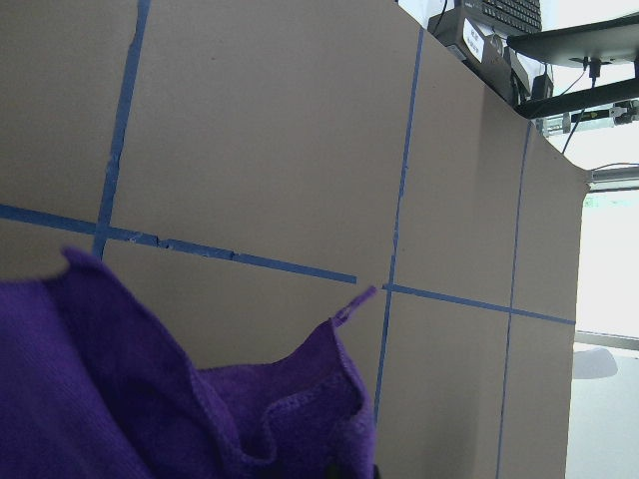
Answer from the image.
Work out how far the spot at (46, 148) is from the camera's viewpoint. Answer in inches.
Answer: 13.8 inches
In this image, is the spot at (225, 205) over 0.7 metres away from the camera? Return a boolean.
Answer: false
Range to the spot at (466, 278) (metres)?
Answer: 0.805 metres
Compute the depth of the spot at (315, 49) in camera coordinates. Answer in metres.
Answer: 0.548 metres
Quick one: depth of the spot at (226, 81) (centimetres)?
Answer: 46.3 centimetres
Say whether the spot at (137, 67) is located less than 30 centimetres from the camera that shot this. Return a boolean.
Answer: false
